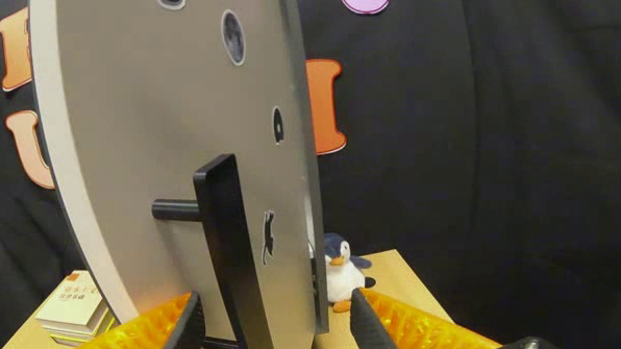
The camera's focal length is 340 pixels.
The spot at pixel 24,107 is farther from the camera than the spot at pixel 74,334 by 21.7 cm.
From the viewpoint of this photo, the spot at pixel 532,143 is 90.8 cm away.
From where the picture was taken, the spot at pixel 38,42 is about 8.0 cm away.
In this image, the depth of the spot at pixel 351,263 is roughly 79.2 cm.
